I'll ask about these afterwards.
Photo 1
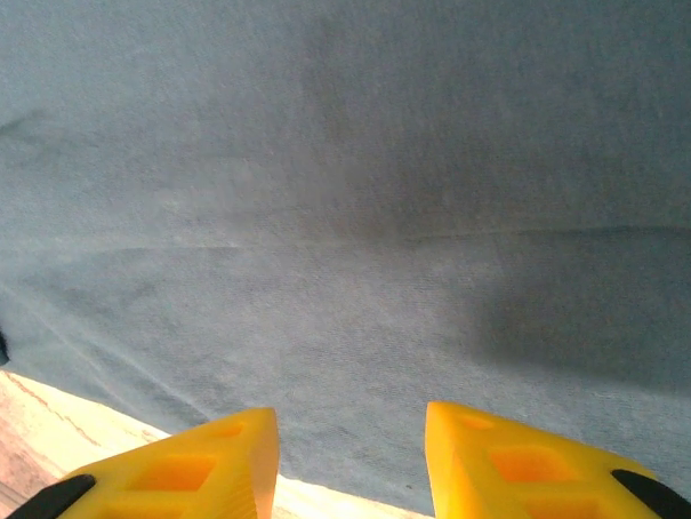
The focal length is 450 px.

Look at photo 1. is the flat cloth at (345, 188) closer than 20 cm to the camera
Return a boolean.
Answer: True
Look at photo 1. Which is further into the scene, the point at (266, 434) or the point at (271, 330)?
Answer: point at (271, 330)
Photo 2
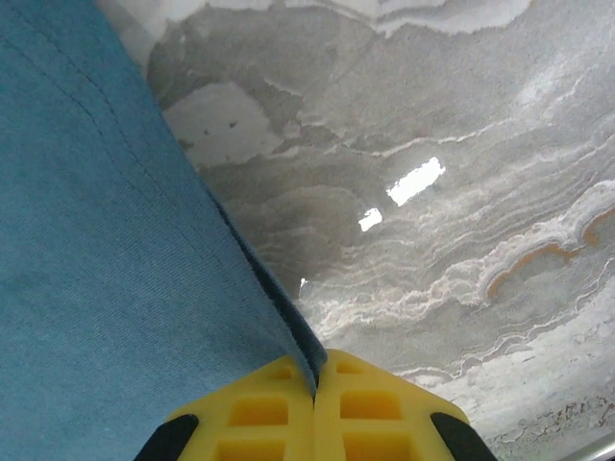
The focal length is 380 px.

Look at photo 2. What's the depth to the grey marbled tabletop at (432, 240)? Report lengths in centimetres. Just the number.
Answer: 11.0
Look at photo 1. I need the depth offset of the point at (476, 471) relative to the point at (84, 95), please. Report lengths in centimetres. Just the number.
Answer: -8.0
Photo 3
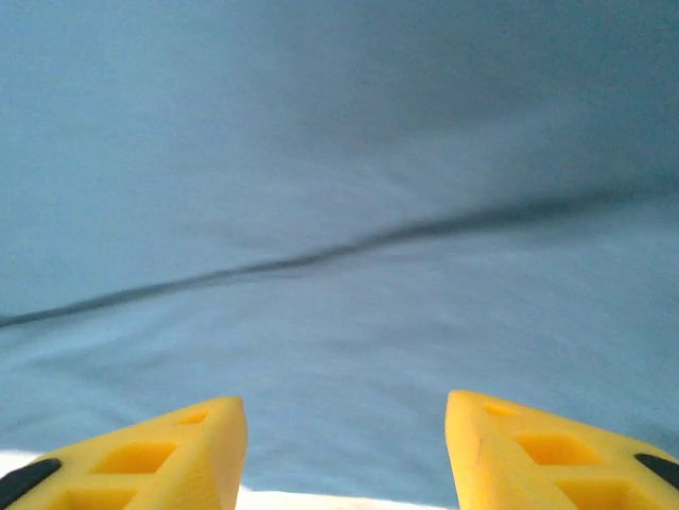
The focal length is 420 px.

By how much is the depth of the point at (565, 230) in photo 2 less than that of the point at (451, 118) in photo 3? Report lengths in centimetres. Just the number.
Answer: 2.4
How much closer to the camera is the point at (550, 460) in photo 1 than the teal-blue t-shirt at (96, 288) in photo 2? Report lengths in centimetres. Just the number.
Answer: 3.5
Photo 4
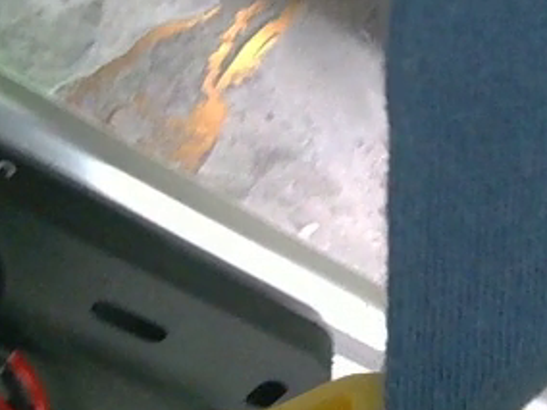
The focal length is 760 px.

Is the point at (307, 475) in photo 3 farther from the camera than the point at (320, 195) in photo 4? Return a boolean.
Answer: True
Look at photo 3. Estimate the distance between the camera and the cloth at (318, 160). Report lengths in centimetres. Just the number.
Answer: 15.9
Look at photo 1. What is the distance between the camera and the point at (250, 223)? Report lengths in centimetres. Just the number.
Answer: 13.2
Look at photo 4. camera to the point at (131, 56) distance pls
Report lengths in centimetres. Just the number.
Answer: 12.6
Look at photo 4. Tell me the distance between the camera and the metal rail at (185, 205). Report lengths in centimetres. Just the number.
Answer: 14.8
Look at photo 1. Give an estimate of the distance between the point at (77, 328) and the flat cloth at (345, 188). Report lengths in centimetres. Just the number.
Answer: 18.9
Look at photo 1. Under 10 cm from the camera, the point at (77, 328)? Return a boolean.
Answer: False
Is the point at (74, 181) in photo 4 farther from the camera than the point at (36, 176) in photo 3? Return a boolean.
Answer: False
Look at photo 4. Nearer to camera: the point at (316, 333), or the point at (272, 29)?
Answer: point at (272, 29)
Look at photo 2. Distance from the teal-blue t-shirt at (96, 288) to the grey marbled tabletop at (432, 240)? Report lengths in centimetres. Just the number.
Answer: 9.7
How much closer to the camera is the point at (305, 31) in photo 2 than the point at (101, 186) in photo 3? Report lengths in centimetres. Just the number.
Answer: 12.0
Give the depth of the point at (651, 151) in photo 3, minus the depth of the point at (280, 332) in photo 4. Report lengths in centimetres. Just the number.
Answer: -4.2
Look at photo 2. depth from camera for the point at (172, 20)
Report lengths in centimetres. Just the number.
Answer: 8.1
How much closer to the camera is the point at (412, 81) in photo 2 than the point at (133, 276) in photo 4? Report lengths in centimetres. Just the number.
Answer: 6.3
